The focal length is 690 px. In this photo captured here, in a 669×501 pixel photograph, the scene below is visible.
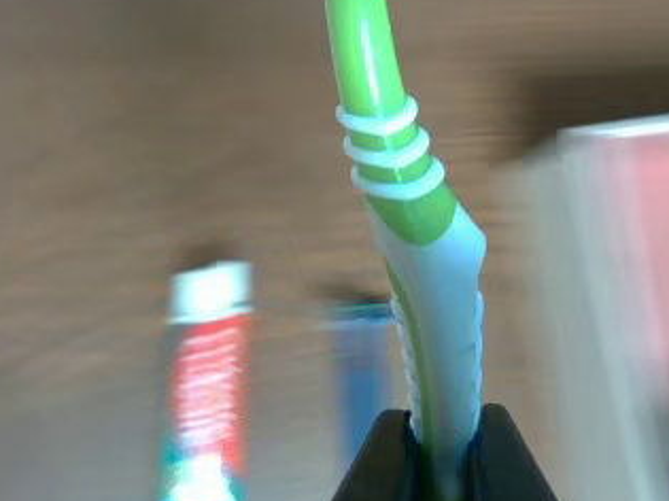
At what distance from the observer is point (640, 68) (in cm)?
39.2

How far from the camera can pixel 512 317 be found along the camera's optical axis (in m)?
0.362

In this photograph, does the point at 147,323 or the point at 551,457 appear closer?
the point at 147,323

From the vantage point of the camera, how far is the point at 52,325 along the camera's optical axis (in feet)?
1.064

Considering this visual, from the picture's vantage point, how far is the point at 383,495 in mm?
72

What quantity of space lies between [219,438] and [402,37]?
22.2cm

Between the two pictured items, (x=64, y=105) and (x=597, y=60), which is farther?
(x=597, y=60)

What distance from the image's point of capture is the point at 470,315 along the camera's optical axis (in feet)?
0.272

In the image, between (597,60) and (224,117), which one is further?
(597,60)

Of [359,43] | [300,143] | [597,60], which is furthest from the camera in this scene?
[597,60]

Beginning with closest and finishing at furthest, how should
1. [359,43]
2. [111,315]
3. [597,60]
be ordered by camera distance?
[359,43]
[111,315]
[597,60]

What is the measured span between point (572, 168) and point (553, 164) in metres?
0.021

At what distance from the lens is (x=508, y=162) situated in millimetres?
370

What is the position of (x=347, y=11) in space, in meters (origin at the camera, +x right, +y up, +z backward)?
(0.002, 0.027, -0.076)

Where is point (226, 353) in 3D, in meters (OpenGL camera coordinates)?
(-0.047, -0.045, -0.321)

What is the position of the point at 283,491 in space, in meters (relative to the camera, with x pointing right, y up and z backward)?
(-0.022, -0.111, -0.333)

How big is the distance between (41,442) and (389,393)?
6.08 inches

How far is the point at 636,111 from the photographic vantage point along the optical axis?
0.389m

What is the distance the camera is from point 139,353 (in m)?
0.329

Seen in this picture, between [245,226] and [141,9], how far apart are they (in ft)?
0.388

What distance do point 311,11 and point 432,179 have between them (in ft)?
1.002

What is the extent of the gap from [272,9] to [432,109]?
9.8 cm

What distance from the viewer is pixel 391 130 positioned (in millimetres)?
77
